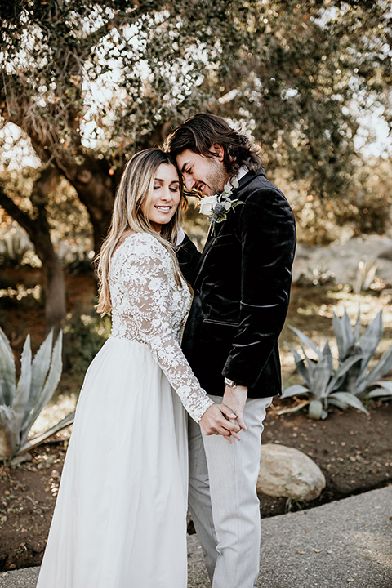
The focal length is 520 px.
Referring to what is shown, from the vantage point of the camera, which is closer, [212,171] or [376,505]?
[212,171]

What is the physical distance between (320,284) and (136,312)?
1169cm

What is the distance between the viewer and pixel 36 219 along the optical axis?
8.20 m

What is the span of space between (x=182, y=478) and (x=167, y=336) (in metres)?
0.72

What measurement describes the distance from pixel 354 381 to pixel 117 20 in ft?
12.5

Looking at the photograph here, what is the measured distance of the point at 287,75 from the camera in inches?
220

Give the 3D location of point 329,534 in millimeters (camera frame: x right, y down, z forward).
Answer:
(821, 1480, 3209)

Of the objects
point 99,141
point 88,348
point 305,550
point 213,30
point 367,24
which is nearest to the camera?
point 305,550

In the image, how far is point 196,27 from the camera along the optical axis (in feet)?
13.7

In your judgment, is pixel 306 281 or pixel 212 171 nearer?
pixel 212 171

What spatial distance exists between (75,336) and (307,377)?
4.46m

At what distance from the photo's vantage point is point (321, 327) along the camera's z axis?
32.4 feet

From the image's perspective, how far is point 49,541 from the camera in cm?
251

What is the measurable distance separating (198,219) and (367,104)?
4.31 meters

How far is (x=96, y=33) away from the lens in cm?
377

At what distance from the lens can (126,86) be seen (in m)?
4.09

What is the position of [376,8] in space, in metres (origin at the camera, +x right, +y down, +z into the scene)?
(1.62, -2.57, 4.69)

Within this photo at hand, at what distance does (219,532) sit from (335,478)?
1903 mm

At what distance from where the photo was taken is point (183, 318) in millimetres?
2625

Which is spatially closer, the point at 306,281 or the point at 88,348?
the point at 88,348

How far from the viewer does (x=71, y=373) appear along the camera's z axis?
320 inches

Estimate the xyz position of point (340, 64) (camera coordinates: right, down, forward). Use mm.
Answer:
(1521, -2403, 5473)

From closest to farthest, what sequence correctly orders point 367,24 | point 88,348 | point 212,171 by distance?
point 212,171 < point 367,24 < point 88,348
